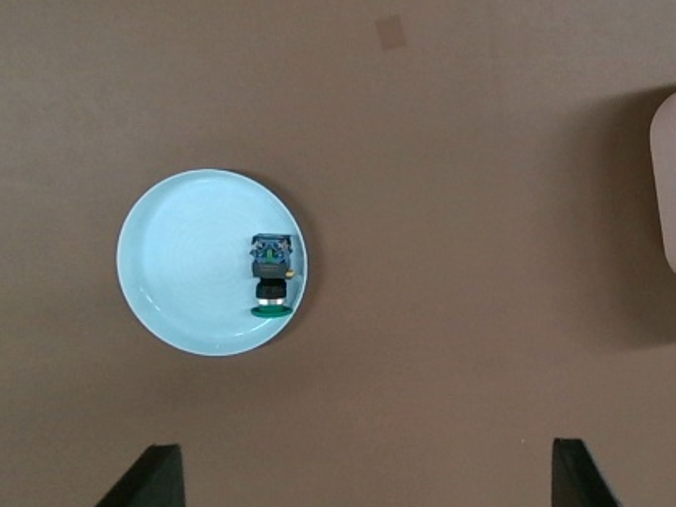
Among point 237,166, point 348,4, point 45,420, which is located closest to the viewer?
point 348,4

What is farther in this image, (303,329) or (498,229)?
(303,329)

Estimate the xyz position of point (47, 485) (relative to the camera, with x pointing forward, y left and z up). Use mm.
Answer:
(709, 303, -243)

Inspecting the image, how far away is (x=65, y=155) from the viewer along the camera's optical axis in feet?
2.089

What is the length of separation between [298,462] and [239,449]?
6.3cm

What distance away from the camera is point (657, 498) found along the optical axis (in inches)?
25.04

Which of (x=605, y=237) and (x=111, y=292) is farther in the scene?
(x=111, y=292)

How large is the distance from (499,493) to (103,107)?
0.560 metres

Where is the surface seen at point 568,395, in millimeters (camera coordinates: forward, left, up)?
(626, -237, -146)

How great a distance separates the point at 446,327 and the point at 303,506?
24.6 centimetres

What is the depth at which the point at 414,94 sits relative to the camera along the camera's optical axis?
0.586 meters

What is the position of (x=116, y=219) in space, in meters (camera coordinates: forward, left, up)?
(0.644, 0.217, 0.034)

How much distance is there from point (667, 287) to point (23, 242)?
646 millimetres

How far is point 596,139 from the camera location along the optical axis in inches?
22.60

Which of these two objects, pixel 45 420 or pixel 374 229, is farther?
pixel 45 420

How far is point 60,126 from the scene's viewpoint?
2.072 feet

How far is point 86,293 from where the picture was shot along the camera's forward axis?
662 mm

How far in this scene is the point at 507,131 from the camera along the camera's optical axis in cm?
58.3

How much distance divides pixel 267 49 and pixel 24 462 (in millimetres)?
500

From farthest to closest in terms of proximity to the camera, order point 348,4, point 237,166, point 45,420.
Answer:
point 45,420
point 237,166
point 348,4

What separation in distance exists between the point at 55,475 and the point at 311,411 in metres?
0.281

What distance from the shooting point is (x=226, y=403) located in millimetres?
669

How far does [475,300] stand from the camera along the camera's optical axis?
24.33 inches
